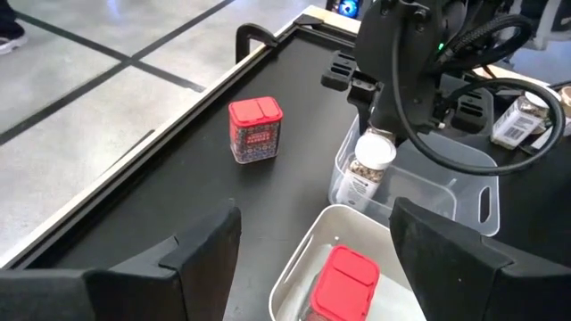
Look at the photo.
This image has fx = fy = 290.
Closer to the TCP: the red-lidded spice box at pixel (256, 114) or the white tray at pixel (342, 226)?
white tray
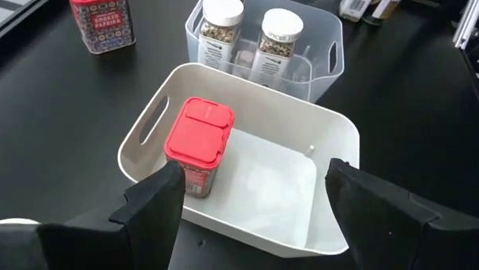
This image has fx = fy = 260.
Closer to the TCP: the red-lidded red spice box at pixel (195, 143) or the white-lidded spice jar at pixel (222, 6)?
red-lidded red spice box
